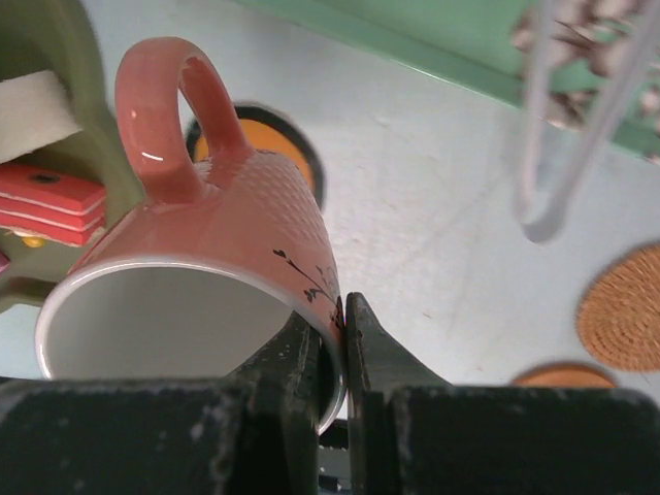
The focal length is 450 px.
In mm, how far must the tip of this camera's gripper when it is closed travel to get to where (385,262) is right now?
148

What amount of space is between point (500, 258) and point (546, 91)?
10.3 centimetres

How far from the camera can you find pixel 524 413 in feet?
0.107

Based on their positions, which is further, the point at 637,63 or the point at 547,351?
the point at 547,351

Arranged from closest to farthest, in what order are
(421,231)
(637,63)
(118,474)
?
(118,474), (637,63), (421,231)

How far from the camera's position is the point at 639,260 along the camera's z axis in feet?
0.884

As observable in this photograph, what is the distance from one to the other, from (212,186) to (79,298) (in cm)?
4.4

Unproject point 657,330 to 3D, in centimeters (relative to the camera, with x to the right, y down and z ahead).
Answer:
(21.9, 5.6, 29.1)

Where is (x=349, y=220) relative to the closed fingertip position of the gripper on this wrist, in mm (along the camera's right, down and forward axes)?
(11, -35, 131)

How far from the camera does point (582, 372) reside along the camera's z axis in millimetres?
314

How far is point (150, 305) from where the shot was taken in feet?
0.467

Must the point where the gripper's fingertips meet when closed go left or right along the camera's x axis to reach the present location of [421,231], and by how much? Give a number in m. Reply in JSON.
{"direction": "right", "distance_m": 0.056}

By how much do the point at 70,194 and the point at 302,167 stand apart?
13.8cm

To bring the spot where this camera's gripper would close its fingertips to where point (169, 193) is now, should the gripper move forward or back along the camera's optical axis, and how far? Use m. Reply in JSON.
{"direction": "back", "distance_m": 0.042}

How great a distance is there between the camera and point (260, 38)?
0.772ft

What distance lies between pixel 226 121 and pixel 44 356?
8.7 cm

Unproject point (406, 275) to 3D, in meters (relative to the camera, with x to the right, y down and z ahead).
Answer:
(0.051, 0.019, 0.296)

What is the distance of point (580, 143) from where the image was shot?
0.226 m

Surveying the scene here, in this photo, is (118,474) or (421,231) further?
(421,231)

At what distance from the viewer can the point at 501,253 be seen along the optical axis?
281mm

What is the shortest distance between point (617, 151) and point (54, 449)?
0.941 feet

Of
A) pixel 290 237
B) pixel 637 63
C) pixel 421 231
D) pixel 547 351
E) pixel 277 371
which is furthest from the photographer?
pixel 547 351

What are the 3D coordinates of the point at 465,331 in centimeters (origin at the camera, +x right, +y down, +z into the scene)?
(9.6, 6.0, 31.3)

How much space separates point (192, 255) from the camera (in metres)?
0.095

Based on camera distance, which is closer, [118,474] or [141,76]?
[118,474]

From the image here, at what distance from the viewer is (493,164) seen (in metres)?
0.255

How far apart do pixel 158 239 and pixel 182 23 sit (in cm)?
18.5
